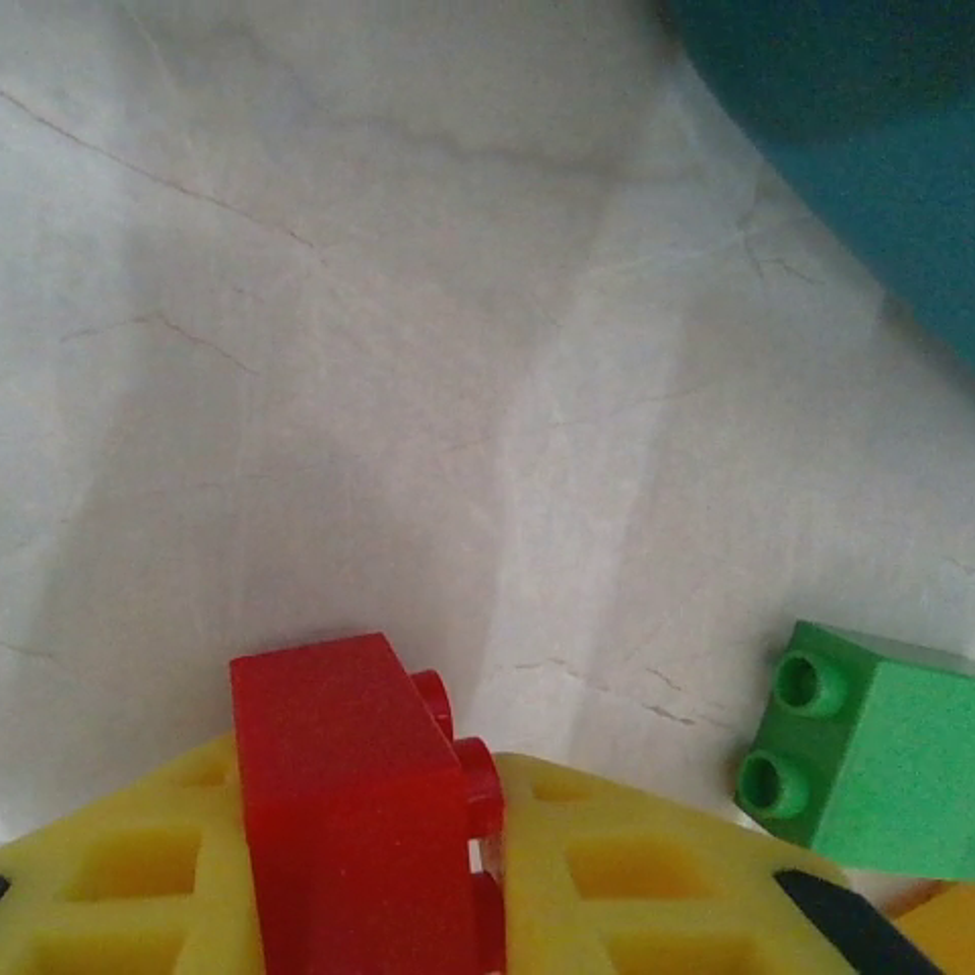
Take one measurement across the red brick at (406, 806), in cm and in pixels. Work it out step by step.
Real size: about 2.3 cm
Opposite edges: (245, 822), (502, 797)
Size in the image = sqrt((502 - 245)^2 + (822 - 797)^2) = 258 px
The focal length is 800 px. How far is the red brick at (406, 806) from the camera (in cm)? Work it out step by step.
Distance from the camera = focal length * real size / size in the image = 800 * 2.3 / 258 = 7.1 cm
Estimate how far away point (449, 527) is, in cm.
10.4
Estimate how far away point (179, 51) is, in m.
0.086
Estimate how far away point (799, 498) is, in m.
0.118
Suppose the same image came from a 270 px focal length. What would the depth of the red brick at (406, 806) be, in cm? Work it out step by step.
Distance from the camera = focal length * real size / size in the image = 270 * 2.3 / 258 = 2.4 cm
